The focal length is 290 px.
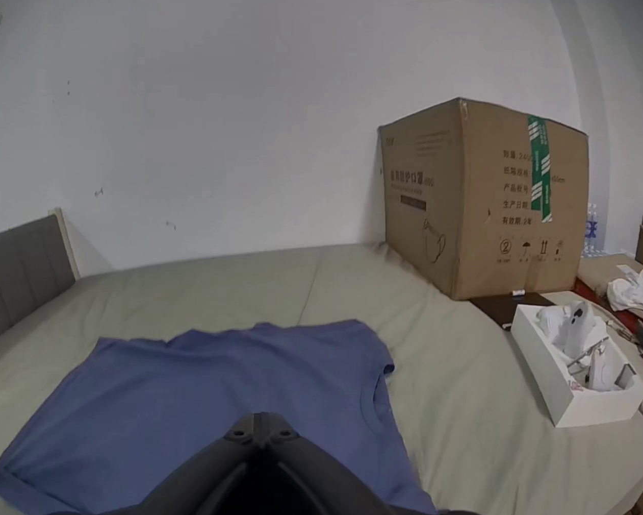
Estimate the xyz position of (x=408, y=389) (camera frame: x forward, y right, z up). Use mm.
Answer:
(417, 145, -199)

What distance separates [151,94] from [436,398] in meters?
1.388

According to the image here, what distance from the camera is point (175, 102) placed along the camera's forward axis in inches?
39.33

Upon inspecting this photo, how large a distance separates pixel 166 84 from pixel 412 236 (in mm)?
1134

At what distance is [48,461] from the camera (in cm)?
21.1

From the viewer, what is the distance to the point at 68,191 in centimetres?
99.8

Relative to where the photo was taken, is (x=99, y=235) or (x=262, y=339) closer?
(x=262, y=339)

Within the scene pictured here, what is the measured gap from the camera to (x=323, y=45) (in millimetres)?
1021

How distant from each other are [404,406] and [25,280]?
1345mm

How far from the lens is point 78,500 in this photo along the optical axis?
0.175m

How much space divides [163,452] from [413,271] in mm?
841

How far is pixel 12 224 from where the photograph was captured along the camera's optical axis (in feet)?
3.130

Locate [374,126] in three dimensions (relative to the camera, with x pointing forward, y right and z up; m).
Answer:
(1.150, 0.239, 0.546)

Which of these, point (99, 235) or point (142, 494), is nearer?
point (142, 494)

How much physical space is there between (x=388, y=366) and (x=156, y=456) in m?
0.385

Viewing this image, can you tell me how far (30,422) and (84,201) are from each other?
3.694 feet

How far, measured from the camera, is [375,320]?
628 mm

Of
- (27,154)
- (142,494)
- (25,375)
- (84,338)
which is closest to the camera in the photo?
(142,494)

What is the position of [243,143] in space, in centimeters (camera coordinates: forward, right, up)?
(109.9, -29.4, 47.0)

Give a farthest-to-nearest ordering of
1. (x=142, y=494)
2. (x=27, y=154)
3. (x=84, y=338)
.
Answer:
(x=27, y=154), (x=84, y=338), (x=142, y=494)

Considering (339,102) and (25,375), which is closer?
(25,375)

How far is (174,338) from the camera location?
0.529 m

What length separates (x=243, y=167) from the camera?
1.127 m
